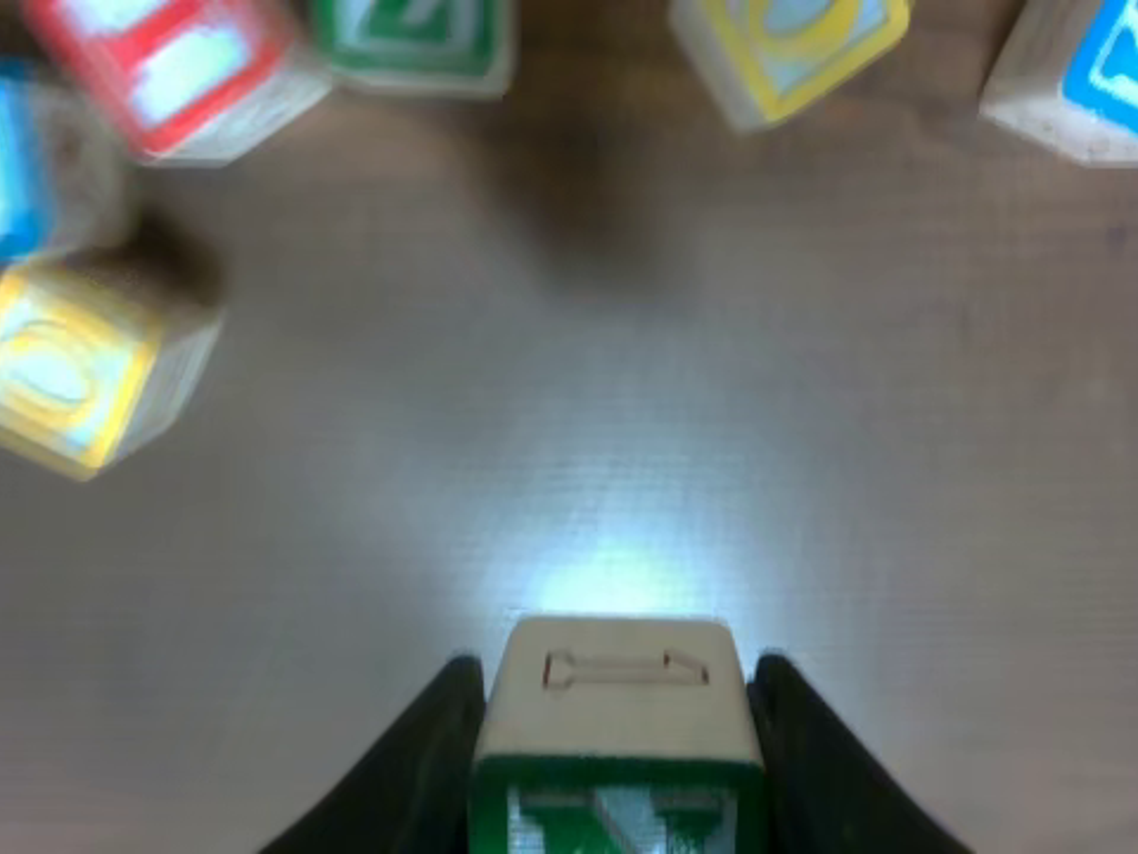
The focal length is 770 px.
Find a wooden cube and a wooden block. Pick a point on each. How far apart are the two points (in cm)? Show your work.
Wooden cube: pixel (88, 340), depth ≈ 14.8 cm
Wooden block: pixel (404, 46), depth ≈ 13.2 cm
Offset in the image plane ≈ 8.1 cm
Depth offset = 14.8 - 13.2 = 1.6 cm
Total distance = √(offset in the image plane² + depth offset²) = √(8.1² + 1.6²) = 8.3 cm
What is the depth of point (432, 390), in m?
0.184
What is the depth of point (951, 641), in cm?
21.1
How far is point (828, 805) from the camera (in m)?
0.062
